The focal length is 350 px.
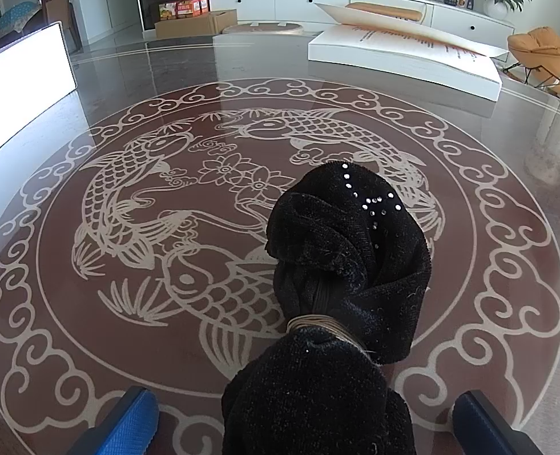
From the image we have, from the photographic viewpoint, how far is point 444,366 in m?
0.112

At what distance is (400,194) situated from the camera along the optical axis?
0.184 m

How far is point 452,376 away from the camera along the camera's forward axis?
0.109 metres

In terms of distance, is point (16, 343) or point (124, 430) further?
point (16, 343)

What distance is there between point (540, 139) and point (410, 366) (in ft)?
0.882

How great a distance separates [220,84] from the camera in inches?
12.42

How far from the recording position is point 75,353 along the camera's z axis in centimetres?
12.4

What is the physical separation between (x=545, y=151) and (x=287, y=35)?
0.374 m

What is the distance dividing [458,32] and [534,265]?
2.688 meters

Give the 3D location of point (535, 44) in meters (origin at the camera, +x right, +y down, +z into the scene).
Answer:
(1.404, -1.153, 1.427)

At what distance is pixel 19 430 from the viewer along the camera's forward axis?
0.097 meters

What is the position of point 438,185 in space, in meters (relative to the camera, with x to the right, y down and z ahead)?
(0.091, -0.027, 0.190)

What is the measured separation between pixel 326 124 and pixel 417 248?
0.511ft

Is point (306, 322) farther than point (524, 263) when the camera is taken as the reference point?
No

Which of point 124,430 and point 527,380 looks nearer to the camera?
point 124,430

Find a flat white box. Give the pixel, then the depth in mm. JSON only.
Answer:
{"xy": [406, 58], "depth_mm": 318}

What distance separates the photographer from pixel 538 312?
0.125 meters

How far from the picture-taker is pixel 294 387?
0.248 feet
